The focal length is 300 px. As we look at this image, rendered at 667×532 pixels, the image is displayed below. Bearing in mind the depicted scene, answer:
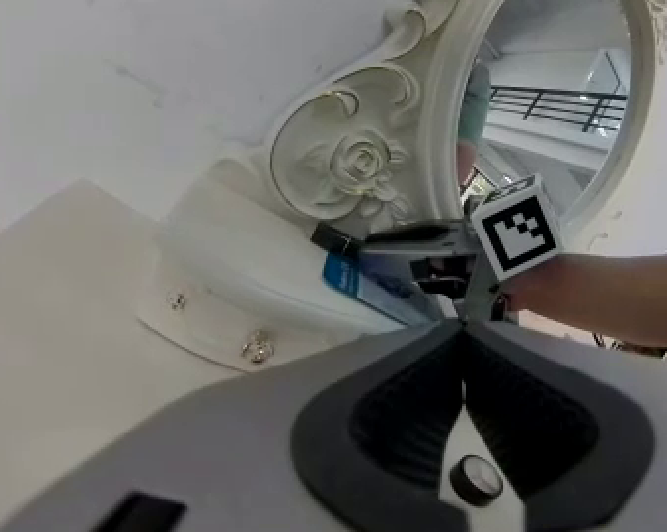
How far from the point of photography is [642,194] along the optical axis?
0.452 m

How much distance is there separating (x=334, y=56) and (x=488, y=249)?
26.0 cm

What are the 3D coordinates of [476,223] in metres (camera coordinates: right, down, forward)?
(0.114, -0.031, 0.222)

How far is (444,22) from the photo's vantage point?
0.231 meters

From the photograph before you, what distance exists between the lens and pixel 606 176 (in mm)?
425

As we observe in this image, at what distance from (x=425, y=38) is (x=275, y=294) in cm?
28.6

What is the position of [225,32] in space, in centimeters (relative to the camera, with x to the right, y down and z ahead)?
(-13.0, -22.1, 25.7)

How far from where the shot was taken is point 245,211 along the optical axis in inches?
11.59

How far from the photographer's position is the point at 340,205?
333 mm

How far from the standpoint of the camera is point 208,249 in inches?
8.44

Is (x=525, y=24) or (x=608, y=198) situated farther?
(x=608, y=198)

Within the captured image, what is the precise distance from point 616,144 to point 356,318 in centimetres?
65.6

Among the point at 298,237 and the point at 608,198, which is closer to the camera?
the point at 298,237

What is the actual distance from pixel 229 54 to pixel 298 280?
23.6cm

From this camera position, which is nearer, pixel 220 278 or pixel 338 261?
pixel 220 278

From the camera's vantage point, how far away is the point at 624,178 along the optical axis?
39.9cm

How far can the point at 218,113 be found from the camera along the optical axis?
0.978 ft

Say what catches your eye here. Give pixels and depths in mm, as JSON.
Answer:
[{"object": "packet", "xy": [352, 282], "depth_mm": 294}]
